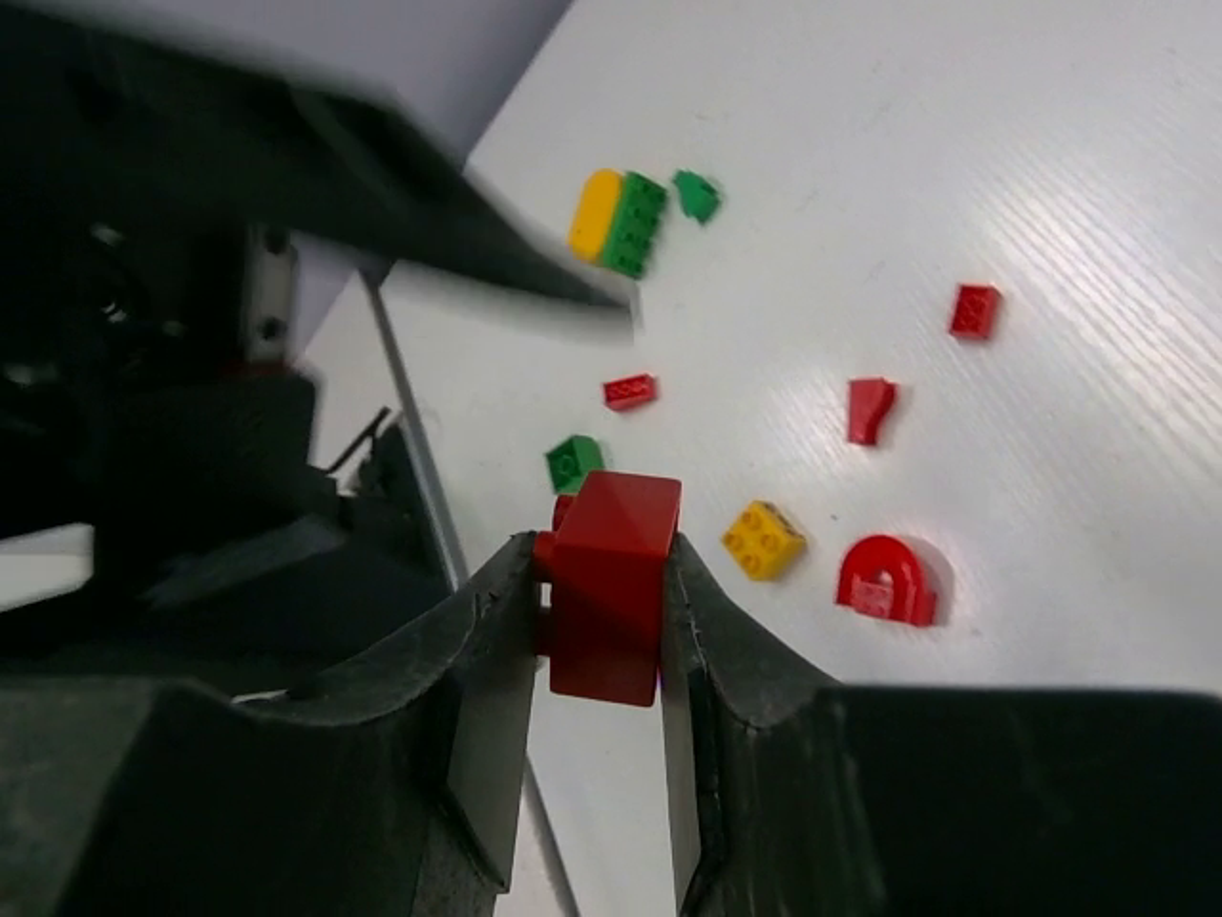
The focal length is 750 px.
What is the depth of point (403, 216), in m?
0.114
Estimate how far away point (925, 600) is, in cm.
34.3
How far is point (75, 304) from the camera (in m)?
0.131
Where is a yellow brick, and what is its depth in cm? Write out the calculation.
Position in the image: (760, 539)
Endpoints: (738, 518), (787, 567)
Span in pixels = sqrt((787 - 738)**2 + (567 - 518)**2) = 69 px
Actual span ~ 3.6 cm
Distance from the camera = focal length * actual span / span in pixels = 750 * 3.6 / 69 = 39.1 cm
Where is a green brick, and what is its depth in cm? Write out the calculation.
Position in the image: (566, 467)
Endpoints: (551, 478), (599, 447)
Span in pixels = sqrt((599 - 551)**2 + (478 - 447)**2) = 57 px
Actual span ~ 3.9 cm
Distance from the camera = focal length * actual span / span in pixels = 750 * 3.9 / 57 = 51.3 cm
